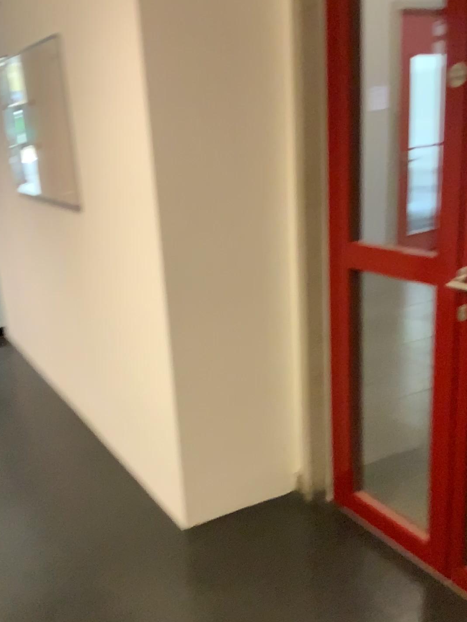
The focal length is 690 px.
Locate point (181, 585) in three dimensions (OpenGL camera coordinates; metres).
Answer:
(-0.18, -0.97, -2.40)

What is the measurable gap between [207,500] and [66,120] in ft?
5.38

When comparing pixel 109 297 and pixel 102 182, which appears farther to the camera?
pixel 109 297

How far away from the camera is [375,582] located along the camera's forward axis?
7.73ft

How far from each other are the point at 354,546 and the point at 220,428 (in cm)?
67

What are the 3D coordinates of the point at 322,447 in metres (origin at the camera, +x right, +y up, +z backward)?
(0.35, -0.54, -2.73)

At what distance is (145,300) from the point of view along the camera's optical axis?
251cm

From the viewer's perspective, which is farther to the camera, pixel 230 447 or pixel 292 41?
pixel 230 447

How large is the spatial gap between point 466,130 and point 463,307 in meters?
0.49

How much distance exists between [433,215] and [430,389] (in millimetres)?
526

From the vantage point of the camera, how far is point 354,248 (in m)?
2.36

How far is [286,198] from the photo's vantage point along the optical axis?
2.60 m

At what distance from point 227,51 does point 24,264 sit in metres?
2.02

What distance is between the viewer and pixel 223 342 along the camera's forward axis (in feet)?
8.64

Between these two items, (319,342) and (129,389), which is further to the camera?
(129,389)

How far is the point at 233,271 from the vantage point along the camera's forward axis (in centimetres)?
259

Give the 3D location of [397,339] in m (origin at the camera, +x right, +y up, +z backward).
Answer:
(0.72, -0.13, -3.04)

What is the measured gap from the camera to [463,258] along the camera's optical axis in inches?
77.3

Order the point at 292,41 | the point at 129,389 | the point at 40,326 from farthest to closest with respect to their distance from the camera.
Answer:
the point at 40,326, the point at 129,389, the point at 292,41

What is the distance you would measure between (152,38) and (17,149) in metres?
1.56

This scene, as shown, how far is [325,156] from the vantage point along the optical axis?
2.39 m

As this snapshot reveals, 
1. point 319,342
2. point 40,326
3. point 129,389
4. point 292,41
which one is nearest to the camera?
point 292,41

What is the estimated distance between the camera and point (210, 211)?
2.49 metres
